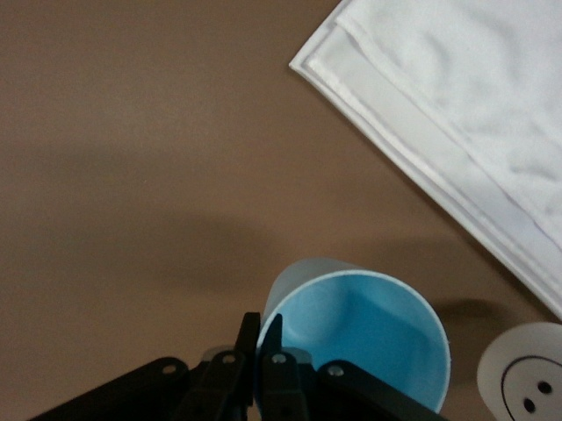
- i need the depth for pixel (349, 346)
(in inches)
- 8.0in.
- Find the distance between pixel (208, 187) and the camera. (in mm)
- 291mm.
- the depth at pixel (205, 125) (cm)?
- 28.3cm.
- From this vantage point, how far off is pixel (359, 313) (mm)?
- 206mm.
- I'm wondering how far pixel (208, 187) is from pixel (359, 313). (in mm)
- 162mm.
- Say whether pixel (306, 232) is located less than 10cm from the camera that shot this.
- Nope.
